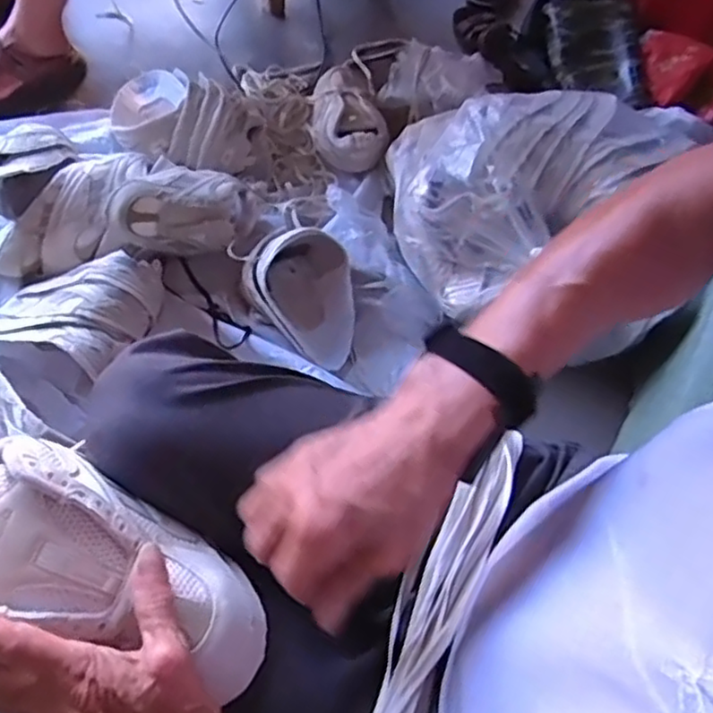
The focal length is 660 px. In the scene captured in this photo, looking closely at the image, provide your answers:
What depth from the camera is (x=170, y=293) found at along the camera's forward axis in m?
1.018

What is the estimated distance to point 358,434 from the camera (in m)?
0.381

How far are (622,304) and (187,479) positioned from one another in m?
0.290

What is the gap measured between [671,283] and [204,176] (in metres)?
0.742

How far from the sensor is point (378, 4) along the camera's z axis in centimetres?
135.7

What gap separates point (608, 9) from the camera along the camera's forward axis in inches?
49.99

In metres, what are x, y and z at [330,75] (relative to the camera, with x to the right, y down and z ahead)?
(-0.050, -0.521, 1.178)

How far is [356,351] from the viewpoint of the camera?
1.055m

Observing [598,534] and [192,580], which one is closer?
[598,534]

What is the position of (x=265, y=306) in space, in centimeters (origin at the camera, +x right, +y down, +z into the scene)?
(-13.7, -7.5, 96.9)

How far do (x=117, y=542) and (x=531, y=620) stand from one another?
0.779 ft

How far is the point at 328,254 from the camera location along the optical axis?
1024 millimetres

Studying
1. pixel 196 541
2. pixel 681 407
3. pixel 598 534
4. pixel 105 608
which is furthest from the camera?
pixel 681 407

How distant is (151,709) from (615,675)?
0.752ft

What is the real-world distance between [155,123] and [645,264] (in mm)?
889

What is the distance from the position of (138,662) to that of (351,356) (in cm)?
70.4

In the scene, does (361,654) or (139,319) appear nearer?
(361,654)

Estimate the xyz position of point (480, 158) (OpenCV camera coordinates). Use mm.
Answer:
(172, -279, 919)

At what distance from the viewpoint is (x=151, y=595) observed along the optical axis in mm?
379

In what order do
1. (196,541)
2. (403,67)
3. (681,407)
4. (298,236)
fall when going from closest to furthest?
1. (196,541)
2. (681,407)
3. (298,236)
4. (403,67)

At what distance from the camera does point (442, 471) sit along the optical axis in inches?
14.17

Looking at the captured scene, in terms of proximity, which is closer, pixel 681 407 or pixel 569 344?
pixel 569 344

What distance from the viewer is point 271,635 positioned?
1.465ft
